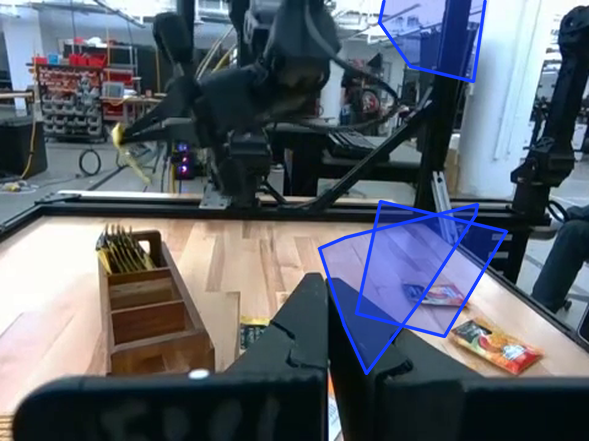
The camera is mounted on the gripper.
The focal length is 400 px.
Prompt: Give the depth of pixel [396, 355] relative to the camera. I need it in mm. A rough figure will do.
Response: 64 millimetres

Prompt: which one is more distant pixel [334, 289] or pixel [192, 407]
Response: Pixel [334, 289]

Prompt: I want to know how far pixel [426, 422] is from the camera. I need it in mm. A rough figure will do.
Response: 45 millimetres

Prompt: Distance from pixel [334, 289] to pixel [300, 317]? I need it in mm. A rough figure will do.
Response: 19 millimetres

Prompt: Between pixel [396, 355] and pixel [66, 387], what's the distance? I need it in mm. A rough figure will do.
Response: 48 millimetres

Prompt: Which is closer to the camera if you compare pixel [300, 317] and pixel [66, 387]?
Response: Pixel [66, 387]

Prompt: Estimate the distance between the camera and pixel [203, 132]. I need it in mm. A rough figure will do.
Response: 385 millimetres

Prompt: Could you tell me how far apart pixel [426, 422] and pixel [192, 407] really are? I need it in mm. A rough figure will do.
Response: 27 millimetres

